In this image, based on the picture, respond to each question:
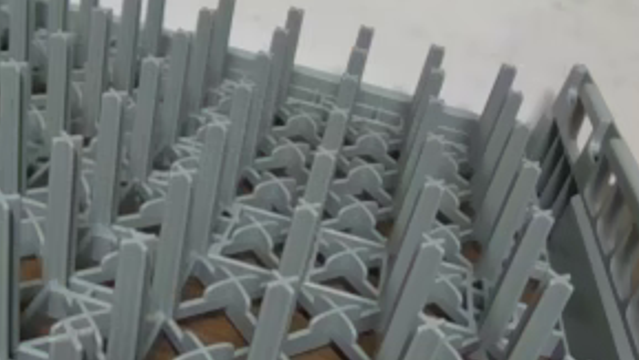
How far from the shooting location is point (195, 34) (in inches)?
21.18

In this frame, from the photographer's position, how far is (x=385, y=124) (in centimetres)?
58.1

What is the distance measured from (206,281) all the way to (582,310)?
192 millimetres

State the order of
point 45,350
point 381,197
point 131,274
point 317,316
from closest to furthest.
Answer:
point 131,274
point 45,350
point 317,316
point 381,197

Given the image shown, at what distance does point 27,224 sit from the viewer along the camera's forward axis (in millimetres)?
348

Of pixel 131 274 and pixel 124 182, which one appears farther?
pixel 124 182

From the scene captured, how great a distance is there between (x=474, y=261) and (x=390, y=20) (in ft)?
0.75

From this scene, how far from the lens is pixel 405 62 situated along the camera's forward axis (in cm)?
59.8

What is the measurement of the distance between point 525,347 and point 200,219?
0.17 metres

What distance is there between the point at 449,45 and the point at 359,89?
3.16 inches

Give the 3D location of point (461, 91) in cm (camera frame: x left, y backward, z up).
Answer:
(-11.5, -60.1, 7.3)

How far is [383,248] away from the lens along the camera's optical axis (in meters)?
0.43

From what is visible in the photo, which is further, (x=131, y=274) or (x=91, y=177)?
(x=91, y=177)

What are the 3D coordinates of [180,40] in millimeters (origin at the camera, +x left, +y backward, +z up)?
(105, -532, 103)

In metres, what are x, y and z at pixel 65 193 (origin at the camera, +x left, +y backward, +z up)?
(0.111, -0.308, -0.006)

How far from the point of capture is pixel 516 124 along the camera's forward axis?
0.50 metres

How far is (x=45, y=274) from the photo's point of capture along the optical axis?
0.32 meters

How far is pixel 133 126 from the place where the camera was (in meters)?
0.41

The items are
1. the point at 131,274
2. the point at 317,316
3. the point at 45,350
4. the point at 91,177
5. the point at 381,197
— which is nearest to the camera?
the point at 131,274

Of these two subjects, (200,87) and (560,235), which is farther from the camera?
(200,87)

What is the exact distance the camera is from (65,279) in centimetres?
32.3

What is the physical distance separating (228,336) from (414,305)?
0.09 metres

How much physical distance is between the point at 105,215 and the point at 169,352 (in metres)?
0.10
